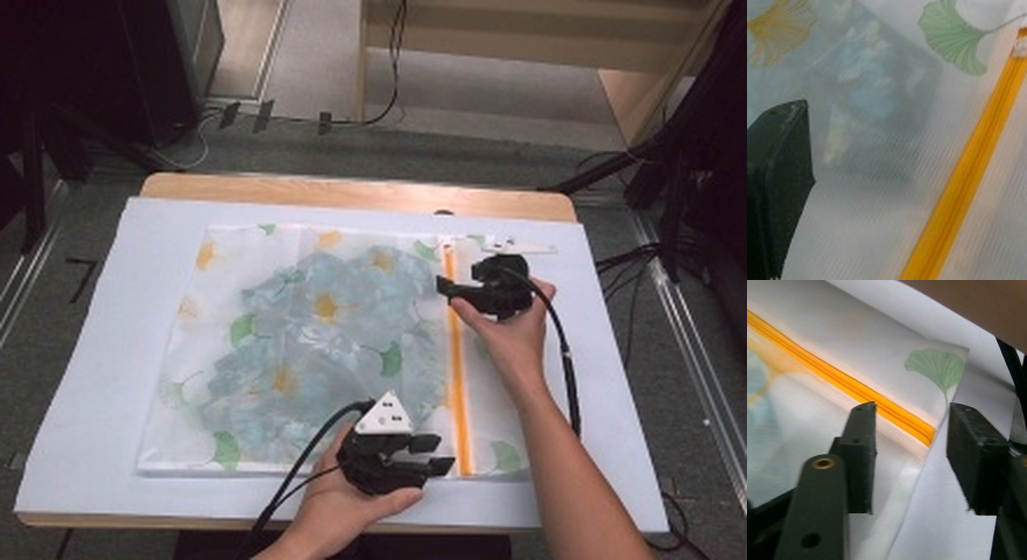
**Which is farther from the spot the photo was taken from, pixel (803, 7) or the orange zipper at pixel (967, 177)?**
Pixel (803, 7)

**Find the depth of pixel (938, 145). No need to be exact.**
16 cm

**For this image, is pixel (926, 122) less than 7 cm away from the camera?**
No

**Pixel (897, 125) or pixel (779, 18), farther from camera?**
Pixel (779, 18)

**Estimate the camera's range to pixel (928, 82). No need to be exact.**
18 cm

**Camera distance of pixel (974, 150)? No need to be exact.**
16 cm

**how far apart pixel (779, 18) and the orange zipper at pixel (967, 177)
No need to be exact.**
13 cm

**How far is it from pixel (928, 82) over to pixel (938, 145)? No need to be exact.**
3 cm

